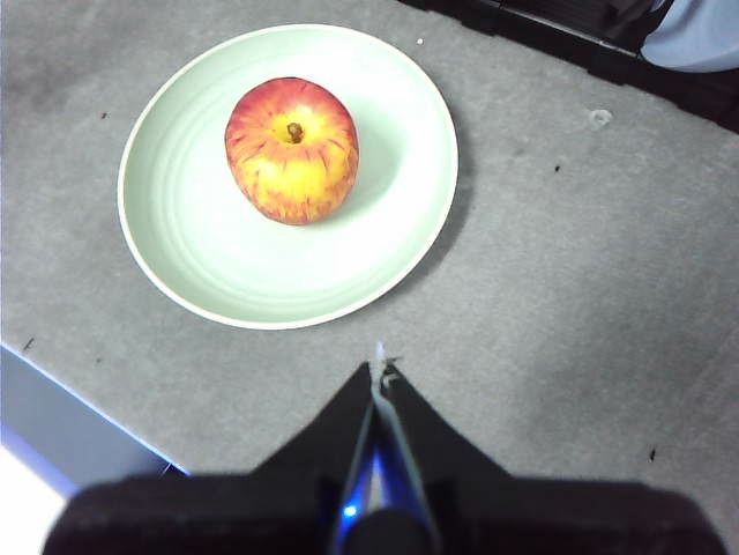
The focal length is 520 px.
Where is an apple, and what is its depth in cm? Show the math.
Position in the image: (291, 133)
Edge pixels: (292, 78), (292, 223)
Size in pixels = 223 - 78 = 145 px
Actual size ≈ 7.4 cm
Distance from the camera = focal length * actual size / size in pixels = 520 * 7.4 / 145 = 26.5 cm
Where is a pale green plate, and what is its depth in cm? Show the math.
Position in the image: (243, 268)
Edge pixels: (119, 176), (455, 176)
Size in pixels = 455 - 119 = 336 px
Actual size ≈ 19.4 cm
Distance from the camera = focal length * actual size / size in pixels = 520 * 19.4 / 336 = 30.0 cm
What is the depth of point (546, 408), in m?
0.272
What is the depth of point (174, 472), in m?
0.277
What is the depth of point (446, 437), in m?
0.092
